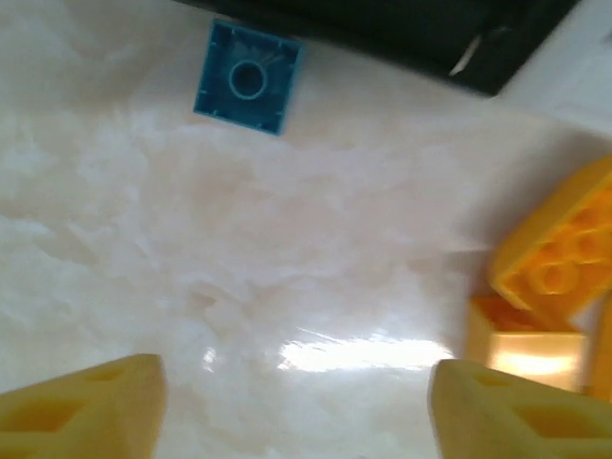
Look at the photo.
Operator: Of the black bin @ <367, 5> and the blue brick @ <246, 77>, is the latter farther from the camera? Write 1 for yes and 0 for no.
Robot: 1
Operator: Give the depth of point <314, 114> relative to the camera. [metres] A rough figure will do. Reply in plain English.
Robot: The camera is separated from point <314, 114> by 0.17 metres.
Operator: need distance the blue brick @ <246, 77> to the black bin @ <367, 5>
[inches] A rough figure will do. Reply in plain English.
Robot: Straight-line distance, the blue brick @ <246, 77> to the black bin @ <367, 5>: 2 inches.
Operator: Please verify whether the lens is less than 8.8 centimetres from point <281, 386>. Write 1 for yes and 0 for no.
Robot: 0
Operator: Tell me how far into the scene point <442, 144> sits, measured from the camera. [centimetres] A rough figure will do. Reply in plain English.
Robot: Relative to the camera, point <442, 144> sits at a depth of 17 centimetres.
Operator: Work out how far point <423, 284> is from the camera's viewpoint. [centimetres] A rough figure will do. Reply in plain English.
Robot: Seen from the camera, point <423, 284> lies at a depth of 18 centimetres.
